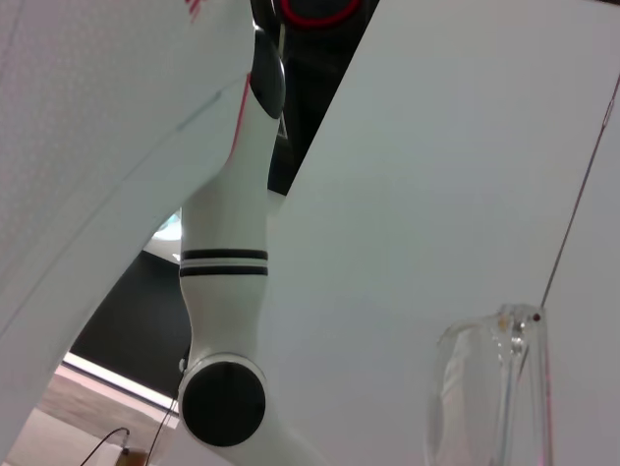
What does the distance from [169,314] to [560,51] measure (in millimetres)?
4403

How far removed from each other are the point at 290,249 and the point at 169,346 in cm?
432.8

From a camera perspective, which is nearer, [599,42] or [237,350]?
[237,350]

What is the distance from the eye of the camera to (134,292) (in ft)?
16.439

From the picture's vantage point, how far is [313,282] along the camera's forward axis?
82.3cm

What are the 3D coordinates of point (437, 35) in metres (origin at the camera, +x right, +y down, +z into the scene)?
(0.201, -0.311, 0.943)

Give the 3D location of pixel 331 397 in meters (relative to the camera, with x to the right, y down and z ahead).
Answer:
(0.028, 0.213, 0.772)

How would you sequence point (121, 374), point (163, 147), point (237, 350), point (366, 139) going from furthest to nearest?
point (121, 374)
point (366, 139)
point (237, 350)
point (163, 147)

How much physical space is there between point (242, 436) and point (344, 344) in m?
0.394

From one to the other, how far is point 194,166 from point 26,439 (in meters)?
4.929

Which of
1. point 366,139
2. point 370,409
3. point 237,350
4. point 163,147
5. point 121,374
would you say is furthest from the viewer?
point 121,374

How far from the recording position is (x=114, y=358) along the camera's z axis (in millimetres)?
4876

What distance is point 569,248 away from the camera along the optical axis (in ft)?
2.665

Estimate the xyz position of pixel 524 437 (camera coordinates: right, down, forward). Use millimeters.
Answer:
(263, 252, 734)

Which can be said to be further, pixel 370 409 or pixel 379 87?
pixel 379 87

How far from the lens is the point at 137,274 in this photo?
5.060 m

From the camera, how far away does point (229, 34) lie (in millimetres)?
321

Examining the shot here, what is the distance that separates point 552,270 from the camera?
80.4cm

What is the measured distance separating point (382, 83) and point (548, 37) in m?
0.266

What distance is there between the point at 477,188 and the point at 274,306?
13.10 inches

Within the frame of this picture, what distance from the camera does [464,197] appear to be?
847 millimetres

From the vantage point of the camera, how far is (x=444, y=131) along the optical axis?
884 mm

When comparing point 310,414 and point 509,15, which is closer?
point 310,414
